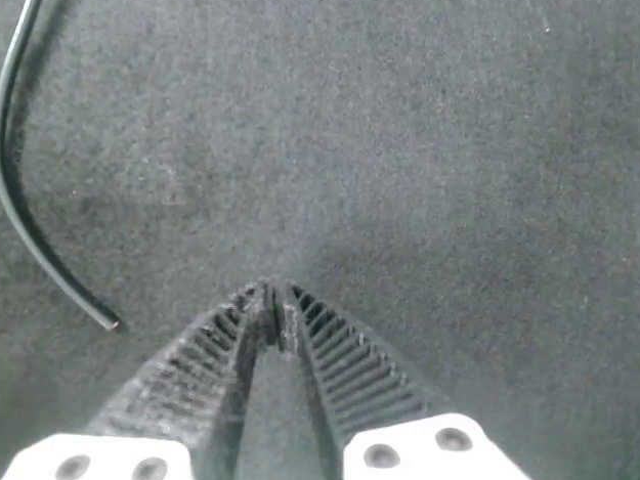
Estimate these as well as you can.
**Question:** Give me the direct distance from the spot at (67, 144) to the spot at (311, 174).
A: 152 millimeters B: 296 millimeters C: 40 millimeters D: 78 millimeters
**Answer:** D

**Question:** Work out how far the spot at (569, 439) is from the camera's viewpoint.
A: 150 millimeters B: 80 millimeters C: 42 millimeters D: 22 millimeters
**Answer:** A

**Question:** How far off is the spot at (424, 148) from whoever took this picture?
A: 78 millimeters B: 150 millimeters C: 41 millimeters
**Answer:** B

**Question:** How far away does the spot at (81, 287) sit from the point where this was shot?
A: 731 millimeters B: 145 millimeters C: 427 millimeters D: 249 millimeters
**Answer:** B

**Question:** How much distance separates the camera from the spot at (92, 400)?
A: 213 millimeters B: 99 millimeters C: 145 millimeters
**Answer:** C

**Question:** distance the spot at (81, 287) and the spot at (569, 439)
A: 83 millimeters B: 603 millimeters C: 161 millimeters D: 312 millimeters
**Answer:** C

